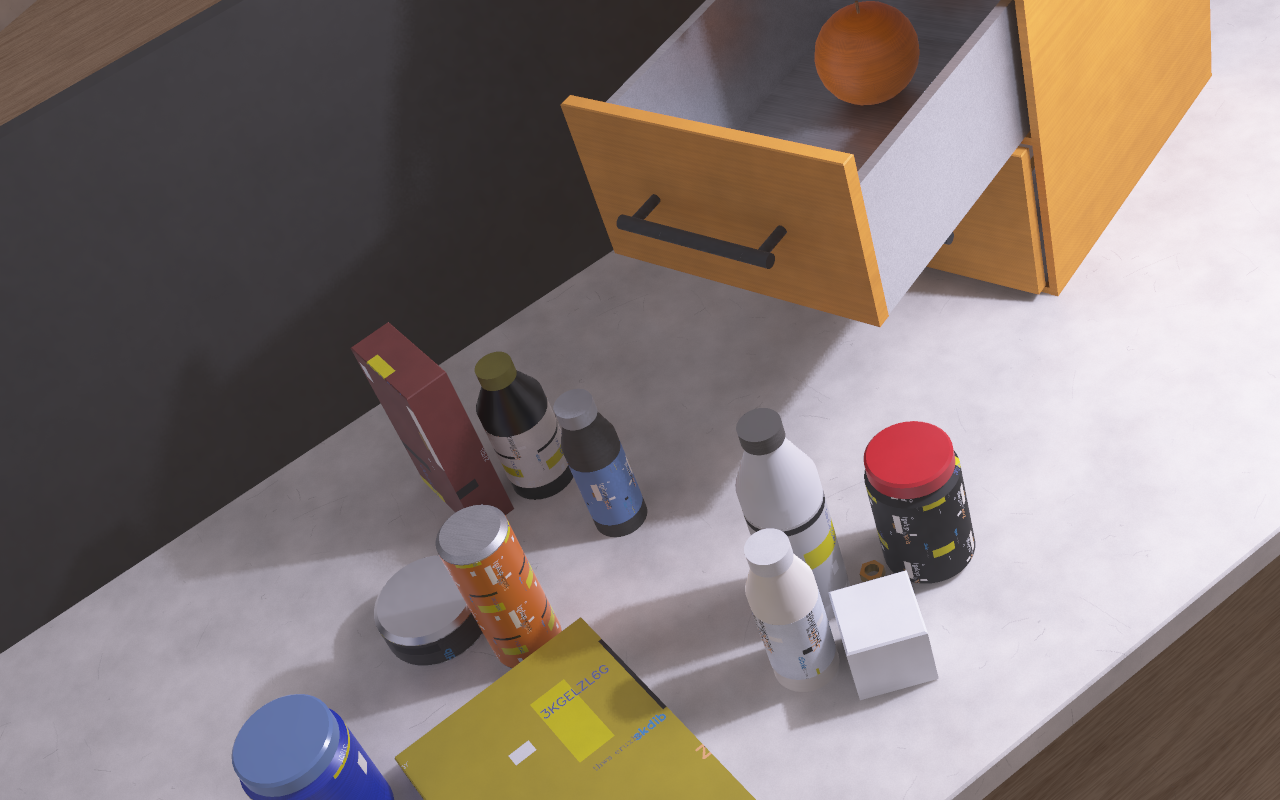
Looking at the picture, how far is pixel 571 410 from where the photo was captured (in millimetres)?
1161

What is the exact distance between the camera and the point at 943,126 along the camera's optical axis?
108.7cm

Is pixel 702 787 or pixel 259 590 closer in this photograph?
pixel 702 787

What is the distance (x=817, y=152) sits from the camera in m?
1.009

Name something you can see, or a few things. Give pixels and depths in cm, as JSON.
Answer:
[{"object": "bottle", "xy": [521, 428], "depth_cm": 123.5}]

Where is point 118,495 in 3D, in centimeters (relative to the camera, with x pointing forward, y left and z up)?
(146.4, 48.1, -8.8)

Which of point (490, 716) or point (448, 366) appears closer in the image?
point (490, 716)

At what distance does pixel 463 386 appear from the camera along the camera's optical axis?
1415 millimetres

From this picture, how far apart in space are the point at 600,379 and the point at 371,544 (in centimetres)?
24.1

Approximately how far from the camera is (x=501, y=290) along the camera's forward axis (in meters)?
1.595

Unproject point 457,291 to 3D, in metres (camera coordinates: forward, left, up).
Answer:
(1.565, 0.180, 0.107)

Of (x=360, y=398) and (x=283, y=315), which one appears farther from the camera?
(x=360, y=398)

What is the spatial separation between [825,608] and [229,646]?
48.6cm

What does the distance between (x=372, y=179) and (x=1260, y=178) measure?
0.773 metres

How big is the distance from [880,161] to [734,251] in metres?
0.114

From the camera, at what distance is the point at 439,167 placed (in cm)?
148.4

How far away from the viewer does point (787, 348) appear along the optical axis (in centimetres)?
133.7

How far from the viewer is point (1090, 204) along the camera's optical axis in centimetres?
129.5
